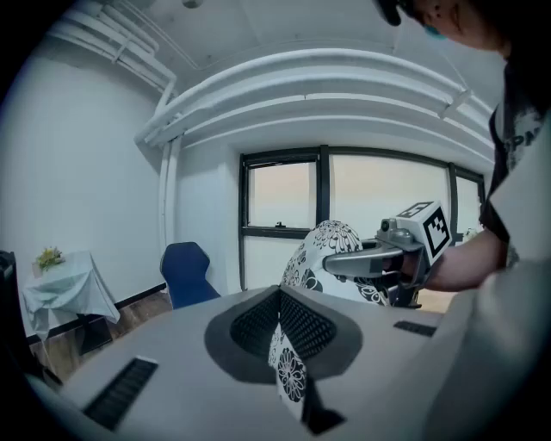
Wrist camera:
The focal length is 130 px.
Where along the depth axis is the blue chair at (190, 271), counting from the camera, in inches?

41.2 in

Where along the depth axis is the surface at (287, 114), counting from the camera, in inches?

38.4 in

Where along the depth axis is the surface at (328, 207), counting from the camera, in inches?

45.4 in

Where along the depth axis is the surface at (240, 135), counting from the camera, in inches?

43.9 in

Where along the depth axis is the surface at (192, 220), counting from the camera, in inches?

52.7 in

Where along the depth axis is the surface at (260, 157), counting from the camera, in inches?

52.9 in

